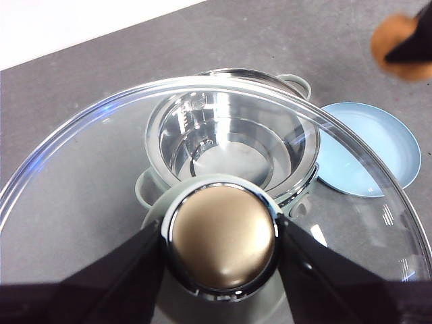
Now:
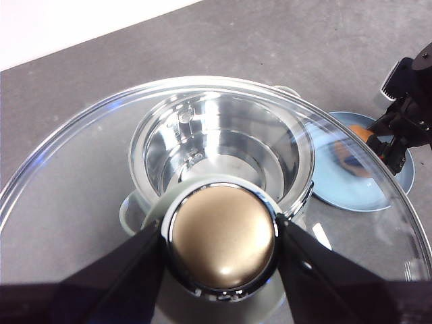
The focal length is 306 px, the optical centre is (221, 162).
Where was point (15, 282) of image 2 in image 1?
[36, 253]
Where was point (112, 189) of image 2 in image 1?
[128, 171]
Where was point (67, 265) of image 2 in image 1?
[85, 239]
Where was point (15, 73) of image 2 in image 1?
[38, 64]
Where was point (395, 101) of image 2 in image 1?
moved
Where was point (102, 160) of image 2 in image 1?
[119, 144]
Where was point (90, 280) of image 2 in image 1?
on the gripper
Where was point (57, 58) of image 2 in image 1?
[77, 50]
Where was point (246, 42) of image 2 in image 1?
[258, 36]
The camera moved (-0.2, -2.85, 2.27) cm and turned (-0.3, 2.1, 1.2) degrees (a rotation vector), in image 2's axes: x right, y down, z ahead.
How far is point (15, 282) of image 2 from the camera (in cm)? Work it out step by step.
Same point in image 1: (36, 253)
Lens distortion: small
Without the rotation = (36, 253) rotated by (0.3, -2.1, -1.2) degrees = (23, 257)
Disparity in y = 257 - 282 = -25 px
Pixels from centre = 257 - 162 = 95 px
Depth = (focal length * move down - pixels from centre * move ahead) / disparity = (306 * (-2.85) - 95 * 2.27) / (-25) = (-872.1 - 215.65) / (-25) = -1087.75 / (-25) = 43.5 cm
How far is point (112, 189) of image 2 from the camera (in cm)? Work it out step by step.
Same point in image 1: (128, 171)
Lens distortion: small
Without the rotation = (128, 171) rotated by (0.3, -2.1, -1.2) degrees = (116, 172)
Disparity in y = 172 - 189 = -17 px
Pixels from centre = 172 - 162 = 10 px
Depth = (focal length * move down - pixels from centre * move ahead) / disparity = (306 * (-2.85) - 10 * 2.27) / (-17) = (-872.1 - 22.7) / (-17) = -894.8 / (-17) = 52.6 cm
